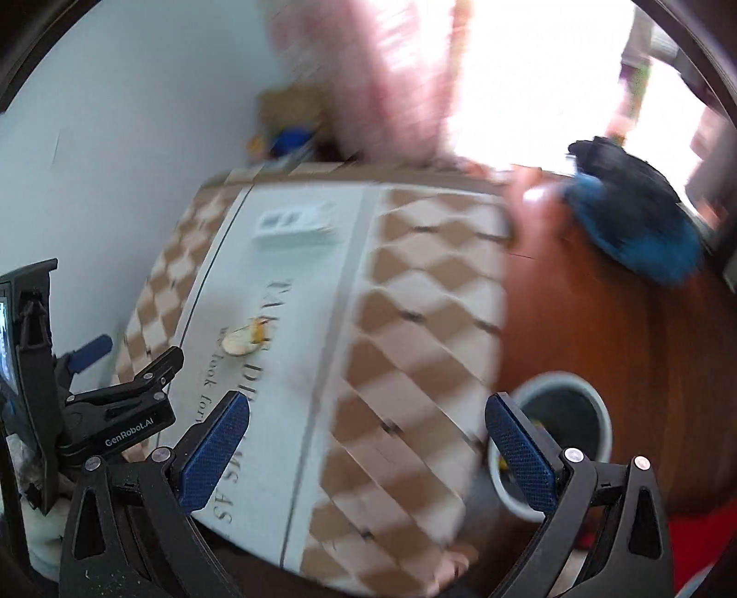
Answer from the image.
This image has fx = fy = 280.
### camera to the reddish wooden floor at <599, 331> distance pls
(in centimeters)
64.4

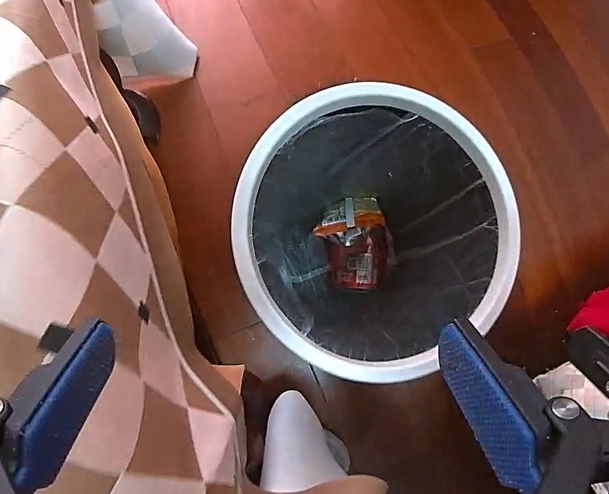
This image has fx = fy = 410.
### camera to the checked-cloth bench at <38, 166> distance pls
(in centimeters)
15.1

